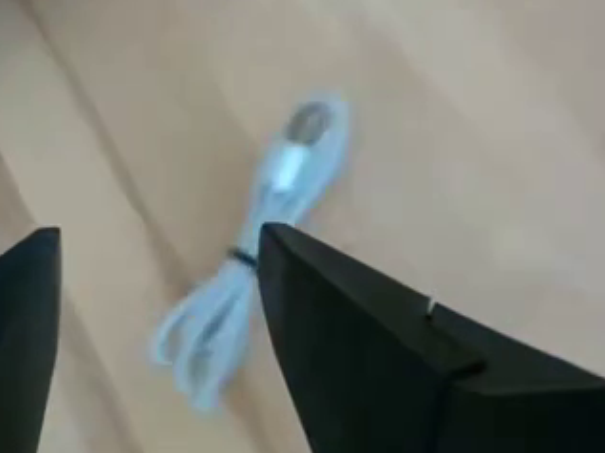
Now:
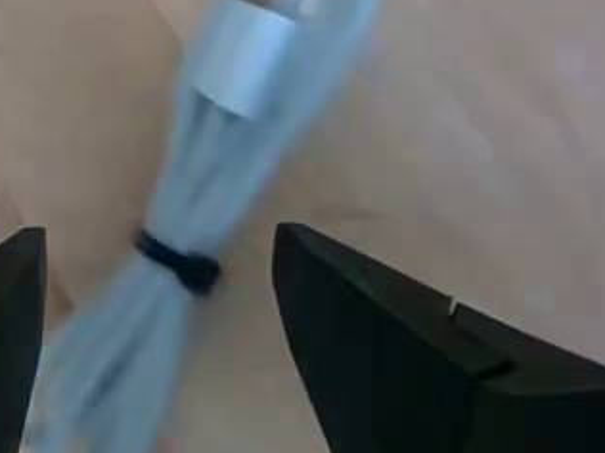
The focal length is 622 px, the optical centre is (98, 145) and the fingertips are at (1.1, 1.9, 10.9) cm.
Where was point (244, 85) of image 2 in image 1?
[285, 178]
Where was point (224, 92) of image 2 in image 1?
[275, 181]
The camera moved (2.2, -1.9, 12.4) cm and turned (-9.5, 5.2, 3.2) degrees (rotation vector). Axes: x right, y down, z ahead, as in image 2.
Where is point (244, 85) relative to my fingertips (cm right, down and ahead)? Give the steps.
Same point in image 1: (285, 178)
Lens distortion: small, but the point shifts too little to triangulate reliably
Depth ≈ 10.9 cm
Right of the camera = (x - centre x) * depth / focal length = (244 - 98) * 10.9 / 622 = 2.6 cm
Down from the camera = (y - centre y) * depth / focal length = (85 - 145) * 10.9 / 622 = -1.1 cm
From the fingertips = (right, down, depth) - fingertips = (2.6, -1.1, 10.9) - (1.1, 1.9, 10.9) = (1.5, -3.0, 0.0) cm
Would the fingertips close on that exact spot? no
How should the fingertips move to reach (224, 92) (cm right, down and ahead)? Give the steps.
Same point in image 1: (275, 181)
Lens distortion: small
With the camera's turn undone = (275, 181) rotated by (9.5, -5.2, -3.2) degrees = (215, 70)
Shift in y = 70 - 92 = -22 px
Pixels from centre = 70 - 145 = -75 px
Depth = (focal length * move down - pixels from centre * move ahead) / shift = (622 * (-1.9) - (-75) * 12.4) / (-22) = (-1181.8 - (-930)) / (-22) = -251.8 / (-22) = 11.4 cm
Right of the camera = (x - centre x) * depth / focal length = (224 - 98) * 11.4 / 622 = 2.3 cm
Down from the camera = (y - centre y) * depth / focal length = (92 - 145) * 11.4 / 622 = -1.0 cm
From the fingertips = (right, down, depth) - fingertips = (2.3, -1.0, 11.4) - (1.1, 1.9, 10.9) = (1.2, -2.9, 0.5) cm
Would the fingertips close on that exact spot? no
